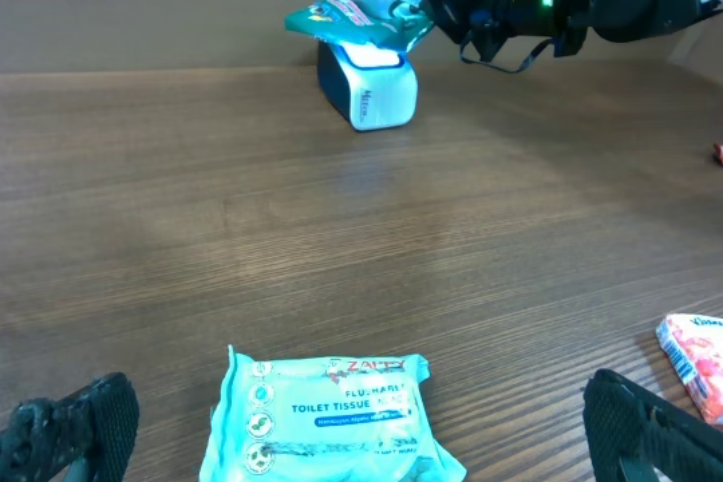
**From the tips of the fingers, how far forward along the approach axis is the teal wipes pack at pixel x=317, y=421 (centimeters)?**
8.6 centimeters

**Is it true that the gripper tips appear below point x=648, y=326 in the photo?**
yes

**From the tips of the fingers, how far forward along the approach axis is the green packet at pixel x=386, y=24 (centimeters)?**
42.9 centimeters

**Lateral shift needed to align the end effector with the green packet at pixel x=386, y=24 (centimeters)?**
2.4 centimeters right

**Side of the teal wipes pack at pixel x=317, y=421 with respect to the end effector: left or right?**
left

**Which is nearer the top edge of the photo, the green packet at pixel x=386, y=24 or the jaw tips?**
the green packet at pixel x=386, y=24

